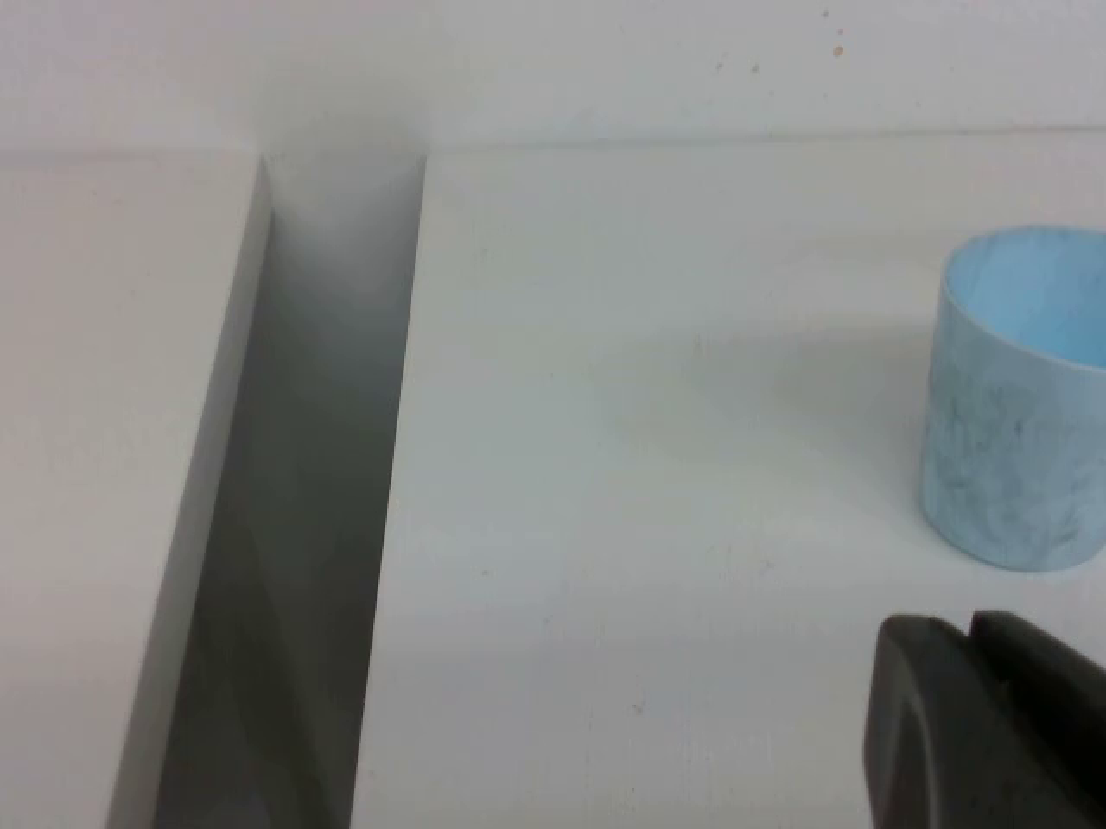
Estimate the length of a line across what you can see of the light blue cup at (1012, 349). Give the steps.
Actual size ≈ 11.0 cm
Endpoints: (1012, 228), (1012, 569)
Apparent size = 569 - 228 = 341 px
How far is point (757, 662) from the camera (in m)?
0.32
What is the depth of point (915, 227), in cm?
52.1
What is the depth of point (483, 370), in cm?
43.3
